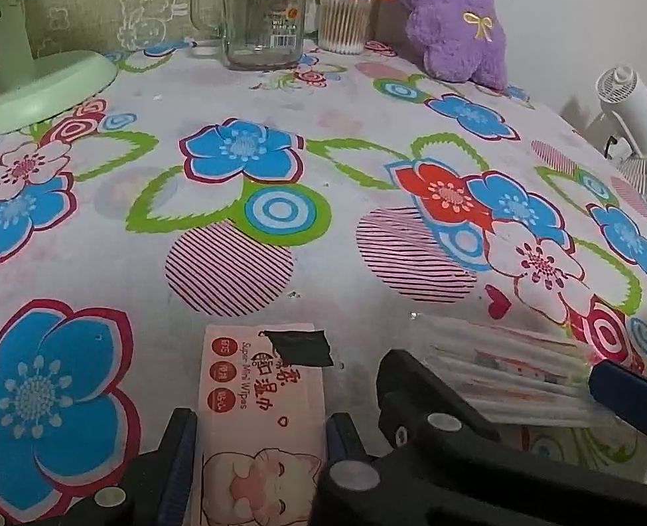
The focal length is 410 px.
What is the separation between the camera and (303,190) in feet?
0.699

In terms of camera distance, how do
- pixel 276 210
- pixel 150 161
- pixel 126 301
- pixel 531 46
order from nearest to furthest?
pixel 126 301
pixel 276 210
pixel 150 161
pixel 531 46

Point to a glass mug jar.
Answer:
(261, 5)

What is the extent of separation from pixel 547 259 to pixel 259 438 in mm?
183

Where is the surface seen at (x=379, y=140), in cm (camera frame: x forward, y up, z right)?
(26.8, 8.3, 3.9)

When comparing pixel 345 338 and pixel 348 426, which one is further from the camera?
pixel 345 338

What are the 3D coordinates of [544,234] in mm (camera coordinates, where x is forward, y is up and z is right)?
(223, 21, 135)

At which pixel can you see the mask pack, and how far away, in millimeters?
[513,377], 128 millimeters

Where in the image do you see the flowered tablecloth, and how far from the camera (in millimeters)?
[95,264], 160 millimeters

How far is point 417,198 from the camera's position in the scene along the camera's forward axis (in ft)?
0.728

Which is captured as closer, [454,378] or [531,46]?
[454,378]

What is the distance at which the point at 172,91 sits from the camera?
300 millimetres

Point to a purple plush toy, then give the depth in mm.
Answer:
(450, 8), 372 mm

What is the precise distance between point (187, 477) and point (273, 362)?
49 millimetres

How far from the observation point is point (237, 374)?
0.124 m

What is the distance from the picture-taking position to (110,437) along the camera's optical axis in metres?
0.109

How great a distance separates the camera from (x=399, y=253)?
0.620ft

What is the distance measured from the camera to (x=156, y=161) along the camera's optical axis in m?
0.221

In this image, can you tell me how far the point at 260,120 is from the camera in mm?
268

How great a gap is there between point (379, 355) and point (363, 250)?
55 mm

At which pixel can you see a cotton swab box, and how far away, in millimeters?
(344, 18), 397 millimeters
